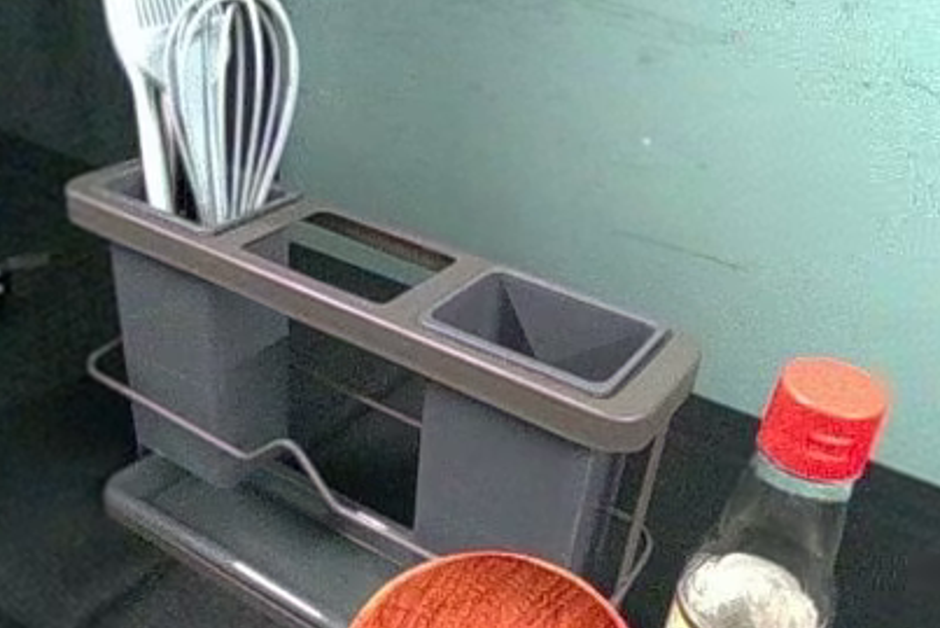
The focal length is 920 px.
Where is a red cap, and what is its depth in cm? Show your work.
Pixel: (824, 414)
Endpoints: (802, 474), (844, 363)
Size in pixels = sqrt((844 - 802)**2 + (474 - 363)**2) = 119 px
True size ~ 3.4 cm
Distance = focal length * true size / size in pixels = 920 * 3.4 / 119 = 26.3 cm
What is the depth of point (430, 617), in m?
0.169
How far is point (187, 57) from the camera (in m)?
0.324
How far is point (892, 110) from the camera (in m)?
0.692
